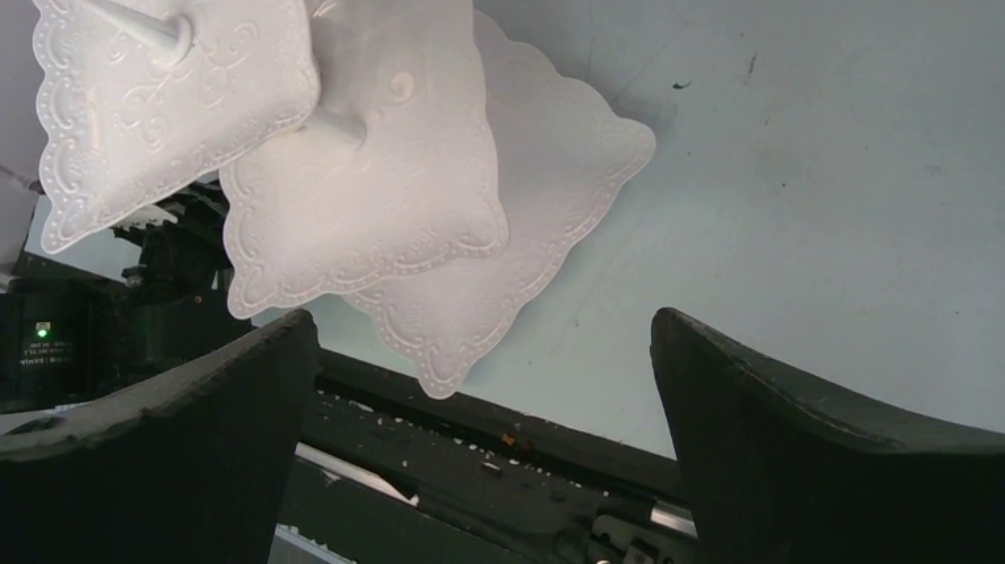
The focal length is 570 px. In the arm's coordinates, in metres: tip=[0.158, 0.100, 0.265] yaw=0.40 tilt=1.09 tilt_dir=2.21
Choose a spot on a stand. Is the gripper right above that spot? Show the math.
Stand: pixel (316, 157)
Where the gripper would land: (645, 329)
Error right in the picture ~ -0.172 m
Error up in the picture ~ 0.106 m
Picture right, in the arm's axes = (cos(yaw), sin(yaw)) = (cos(0.40), sin(0.40)) = (0.921, 0.389)
Picture up, in the arm's axes = (-sin(yaw), cos(yaw)) = (-0.389, 0.921)
Move = error right * picture right + error up * picture up = -0.172 * (0.921, 0.389) + 0.106 * (-0.389, 0.921) = (-0.200, 0.031) m
Target = tip + move = (0.158, 0.100) + (-0.200, 0.031) = (-0.042, 0.131) m
Length of the move = sqrt((-0.200)**2 + 0.031**2) = 0.202 m
Lined up (within 0.02 m)? 0.202 >= 0.02, so no
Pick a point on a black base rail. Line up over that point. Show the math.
Black base rail: pixel (474, 439)
Where the gripper would land: (645, 329)
Error right in the picture ~ -0.130 m
Error up in the picture ~ -0.081 m
Picture right, in the arm's axes = (cos(yaw), sin(yaw)) = (cos(0.40), sin(0.40)) = (0.921, 0.389)
Picture up, in the arm's axes = (-sin(yaw), cos(yaw)) = (-0.389, 0.921)
Move = error right * picture right + error up * picture up = -0.130 * (0.921, 0.389) + (-0.081) * (-0.389, 0.921) = (-0.088, -0.125) m
Target = tip + move = (0.158, 0.100) + (-0.088, -0.125) = (0.070, -0.025) m
Length of the move = sqrt((-0.088)**2 + (-0.125)**2) = 0.153 m
Lined up before the move (within 0.02 m)? 0.153 >= 0.02, so no
